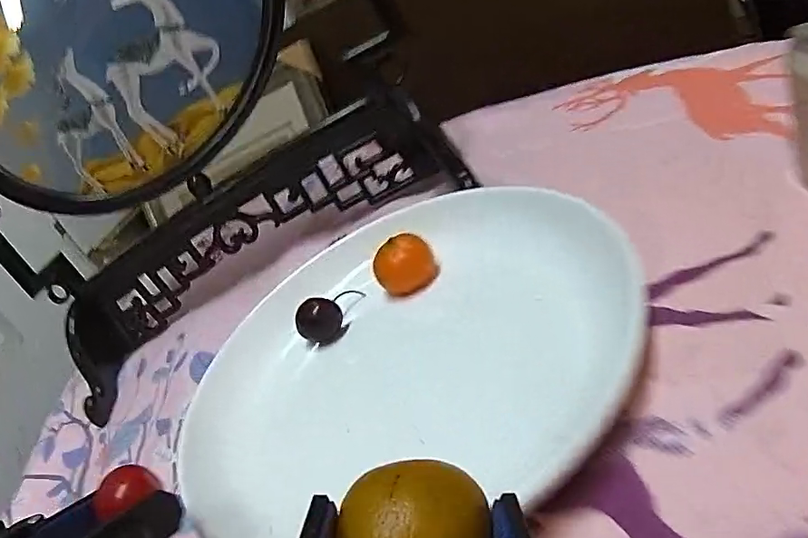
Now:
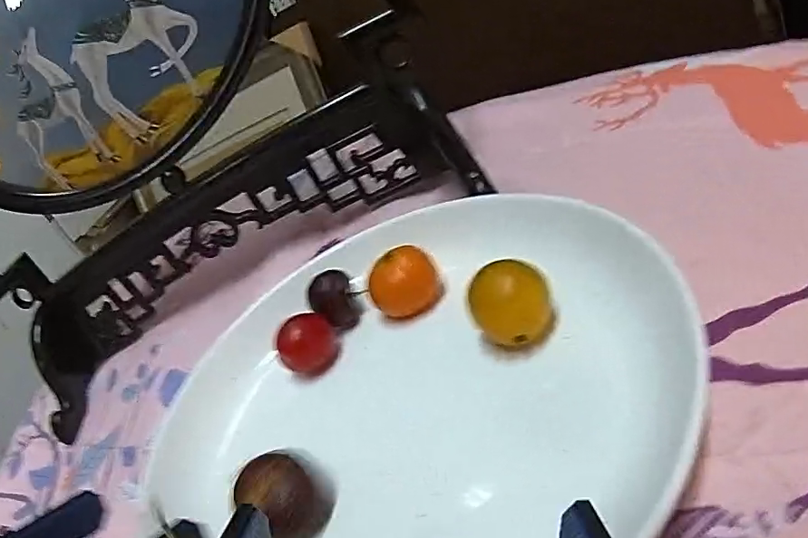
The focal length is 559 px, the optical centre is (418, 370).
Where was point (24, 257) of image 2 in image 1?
[60, 257]
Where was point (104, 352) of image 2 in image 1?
[133, 344]
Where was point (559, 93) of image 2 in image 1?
[539, 101]
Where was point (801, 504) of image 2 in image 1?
[733, 414]
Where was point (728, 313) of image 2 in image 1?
[673, 273]
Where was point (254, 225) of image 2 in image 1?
[271, 224]
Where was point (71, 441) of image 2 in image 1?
[103, 423]
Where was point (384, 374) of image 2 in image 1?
[389, 340]
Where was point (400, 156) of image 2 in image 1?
[398, 160]
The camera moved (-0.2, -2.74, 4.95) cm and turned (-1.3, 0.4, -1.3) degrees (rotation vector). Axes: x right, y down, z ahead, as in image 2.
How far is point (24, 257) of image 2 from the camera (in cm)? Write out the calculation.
Match in image 1: (60, 257)
Lens distortion: too large to triangulate
Depth by eye ≈ 36.7 cm
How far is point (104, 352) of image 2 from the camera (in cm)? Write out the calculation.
Match in image 1: (133, 344)
Lens distortion: too large to triangulate
Depth by eye ≈ 43.9 cm
